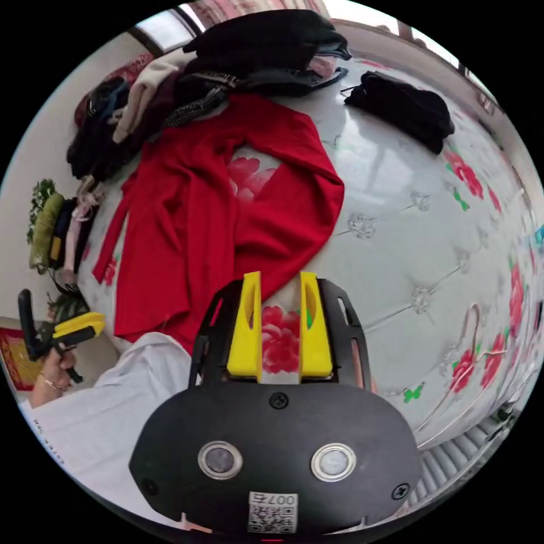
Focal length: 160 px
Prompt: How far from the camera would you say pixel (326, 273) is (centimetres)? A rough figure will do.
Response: 16 cm.

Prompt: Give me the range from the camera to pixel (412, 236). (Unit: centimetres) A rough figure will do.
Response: 14 cm.

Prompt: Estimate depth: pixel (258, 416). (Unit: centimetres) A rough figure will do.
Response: 4 cm.

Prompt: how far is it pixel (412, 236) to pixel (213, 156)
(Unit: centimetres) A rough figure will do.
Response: 32 cm.

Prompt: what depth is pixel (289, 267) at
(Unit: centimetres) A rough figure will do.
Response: 16 cm.

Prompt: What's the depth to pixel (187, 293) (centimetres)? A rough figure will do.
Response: 19 cm.

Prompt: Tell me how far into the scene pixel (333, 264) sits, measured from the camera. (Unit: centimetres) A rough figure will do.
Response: 16 cm.

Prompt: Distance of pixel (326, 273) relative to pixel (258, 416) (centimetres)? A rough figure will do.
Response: 15 cm.

